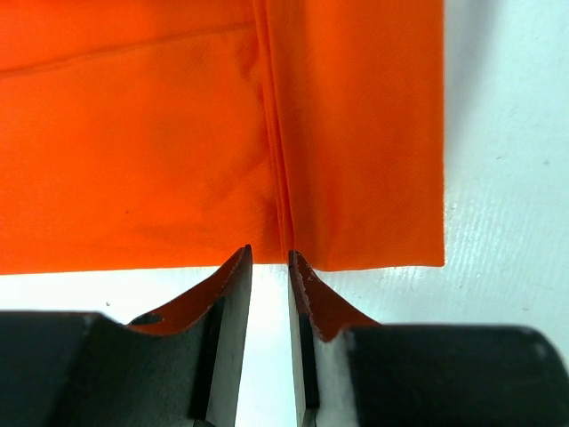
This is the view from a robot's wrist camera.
Report the depth value at the cloth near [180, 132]. (in millimetres) Roughly is fine.

171 mm

Give me the side offset to the cloth, measured from the fingertips. (in millimetres) Roughly is fine.

left: 45 mm

